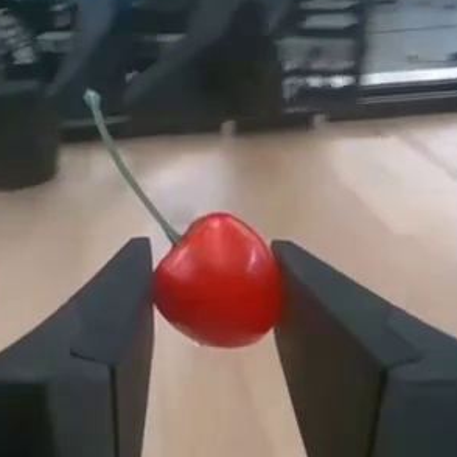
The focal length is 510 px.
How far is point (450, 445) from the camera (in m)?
0.048
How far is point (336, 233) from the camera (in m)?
0.387
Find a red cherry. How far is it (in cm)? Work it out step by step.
Location: (216, 275)
Edges: (175, 246), (271, 325)
Apparent size = sqrt((271 - 175)^2 + (325 - 246)^2) = 124 px
Actual size: about 2.3 cm
Distance = focal length * actual size / apparent size = 510 * 2.3 / 124 = 9.5 cm
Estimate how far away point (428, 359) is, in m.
0.059
